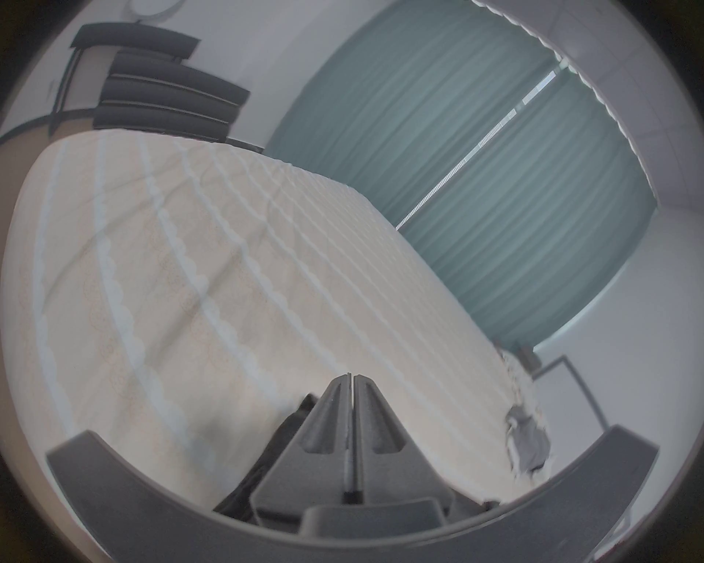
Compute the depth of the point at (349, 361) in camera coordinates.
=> That's 0.235 m.
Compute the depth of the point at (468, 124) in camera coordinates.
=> That's 1.019 m.
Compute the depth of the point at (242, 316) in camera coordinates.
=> That's 0.174 m.
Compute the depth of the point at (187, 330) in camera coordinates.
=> That's 0.127 m.
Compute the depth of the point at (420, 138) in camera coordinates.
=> That's 1.194 m.
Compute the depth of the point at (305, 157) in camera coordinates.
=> That's 1.576 m.
